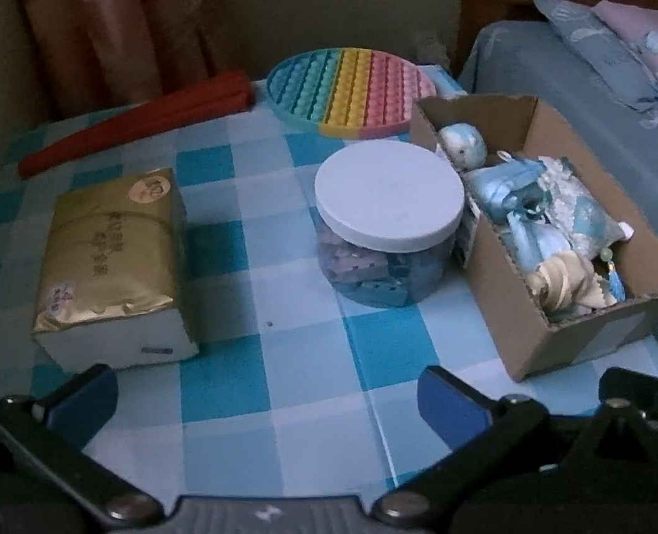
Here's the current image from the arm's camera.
| lens-to-gold tissue pack at (114,265) distance | 258 millimeters |
| the spot at pixel (111,139) camera distance | 436 millimeters |
| the rainbow pop-it disc at (348,89) z-depth | 486 millimeters |
| the cardboard box at (585,332) distance from viewpoint | 241 millimeters |
| the white lid at (389,227) depth from viewpoint | 267 millimeters |
| nearest to cam (the red folded fan at (142,124)|the blue checked table at (273,371)) | the blue checked table |
| the blue soft doll at (460,146) camera distance | 351 millimeters |
